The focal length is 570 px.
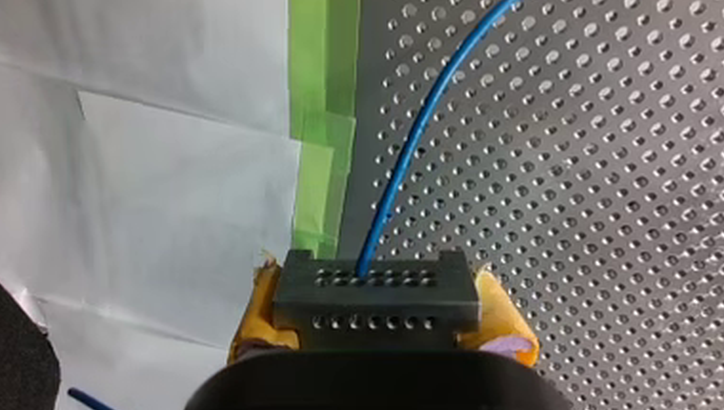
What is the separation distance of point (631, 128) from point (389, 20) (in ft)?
0.607

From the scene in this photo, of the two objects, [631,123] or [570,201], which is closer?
[631,123]

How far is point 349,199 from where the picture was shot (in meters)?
0.463

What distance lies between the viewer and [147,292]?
56.5 centimetres

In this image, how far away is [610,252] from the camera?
444mm

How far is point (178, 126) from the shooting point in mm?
467

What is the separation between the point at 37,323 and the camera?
63.1 cm

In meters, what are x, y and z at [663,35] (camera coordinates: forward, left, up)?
(0.371, -0.194, 0.109)

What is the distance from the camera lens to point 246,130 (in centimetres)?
45.5

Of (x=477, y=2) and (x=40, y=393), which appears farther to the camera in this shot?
(x=40, y=393)

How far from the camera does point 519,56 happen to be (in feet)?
1.298

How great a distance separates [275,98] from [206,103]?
0.189ft

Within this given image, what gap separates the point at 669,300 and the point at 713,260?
4.5 centimetres

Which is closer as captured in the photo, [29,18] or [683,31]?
[683,31]

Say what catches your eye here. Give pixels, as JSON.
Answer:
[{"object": "dark connector", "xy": [376, 290]}]

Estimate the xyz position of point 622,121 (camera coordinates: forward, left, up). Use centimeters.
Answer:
(39.8, -18.0, 5.8)

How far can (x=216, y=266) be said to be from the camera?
20.71 inches

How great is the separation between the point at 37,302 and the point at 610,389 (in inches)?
22.75
